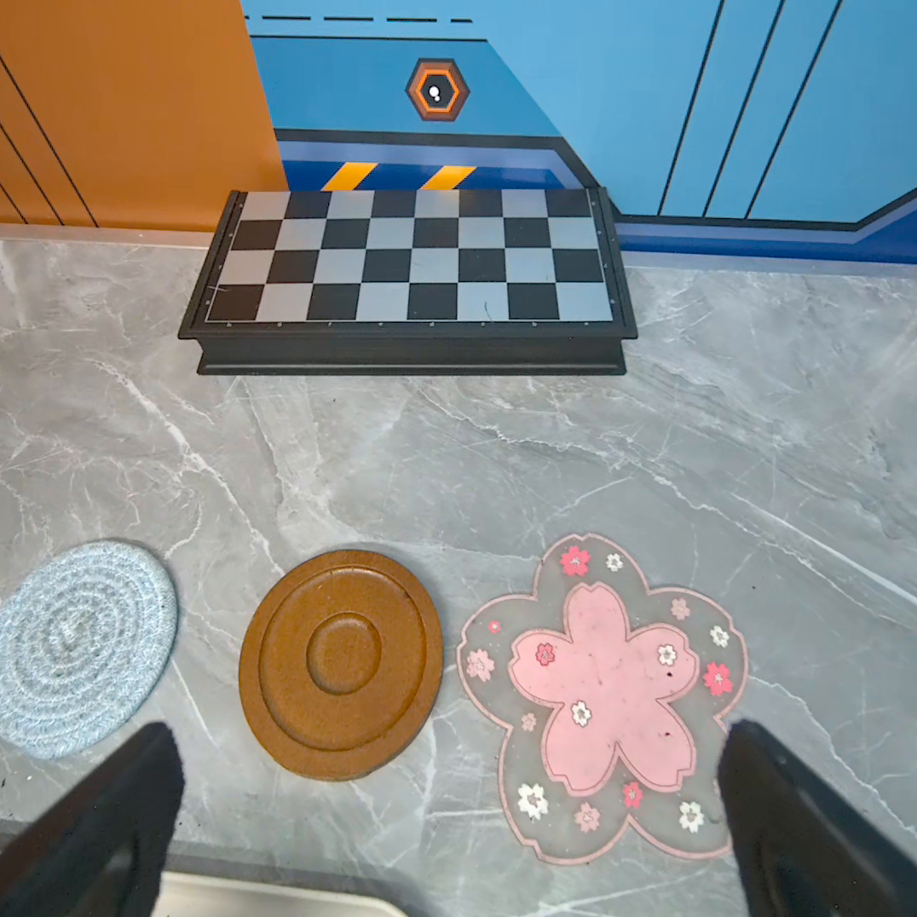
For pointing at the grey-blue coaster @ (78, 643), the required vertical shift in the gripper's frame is down.
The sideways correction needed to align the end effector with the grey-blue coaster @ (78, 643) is 0.20m to the left.
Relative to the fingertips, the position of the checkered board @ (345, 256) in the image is higher.
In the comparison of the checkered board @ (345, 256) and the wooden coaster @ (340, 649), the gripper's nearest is the wooden coaster.
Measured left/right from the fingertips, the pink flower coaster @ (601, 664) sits 0.09m to the right.
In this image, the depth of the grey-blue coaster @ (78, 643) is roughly 0.32m.
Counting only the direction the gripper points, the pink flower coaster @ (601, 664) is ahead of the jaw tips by 0.16m.
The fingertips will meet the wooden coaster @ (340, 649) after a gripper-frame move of 0.06m to the left, 0.16m down and 0.17m forward.
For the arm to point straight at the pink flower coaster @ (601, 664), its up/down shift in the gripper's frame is 0.16m down.
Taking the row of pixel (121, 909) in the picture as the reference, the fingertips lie above it.
